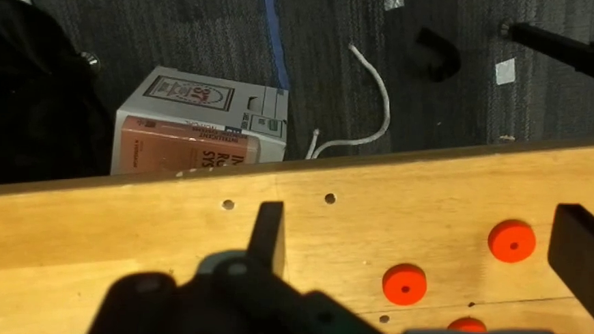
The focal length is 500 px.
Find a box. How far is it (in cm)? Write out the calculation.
Location: (179, 98)
Endpoints: (116, 121), (286, 108)
Span in the image = sqrt((286 - 116)**2 + (121 - 108)**2) = 170 px
True span ~ 36.5 cm
Distance = focal length * true span / span in the image = 500 * 36.5 / 170 = 107.4 cm
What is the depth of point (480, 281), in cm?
42.9
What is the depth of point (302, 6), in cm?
116.8
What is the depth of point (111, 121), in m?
1.24
